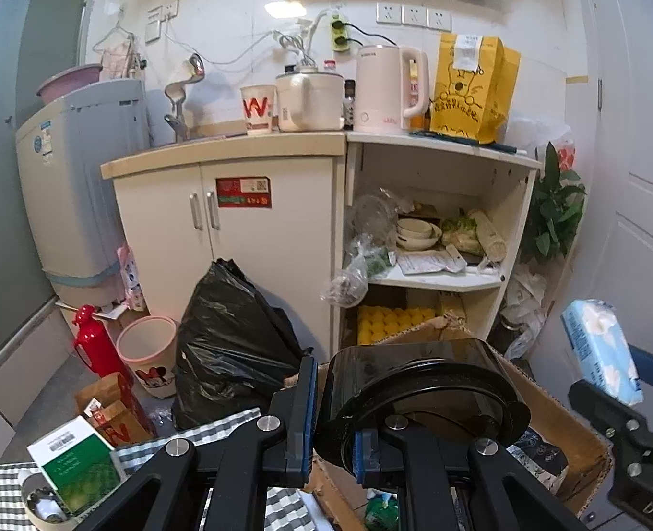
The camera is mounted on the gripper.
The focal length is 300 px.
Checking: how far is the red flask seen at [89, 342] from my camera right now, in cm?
It's roughly 73.2 centimetres from the lens.
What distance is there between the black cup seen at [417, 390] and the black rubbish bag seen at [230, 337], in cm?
About 70.8 centimetres, straight-line.
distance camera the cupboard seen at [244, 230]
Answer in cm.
Somewhere near 72.7 centimetres.
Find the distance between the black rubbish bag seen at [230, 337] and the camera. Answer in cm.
Around 71.3 centimetres.
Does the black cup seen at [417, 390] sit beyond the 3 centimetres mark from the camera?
Yes.
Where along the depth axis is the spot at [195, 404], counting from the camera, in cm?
About 70.1 centimetres from the camera.
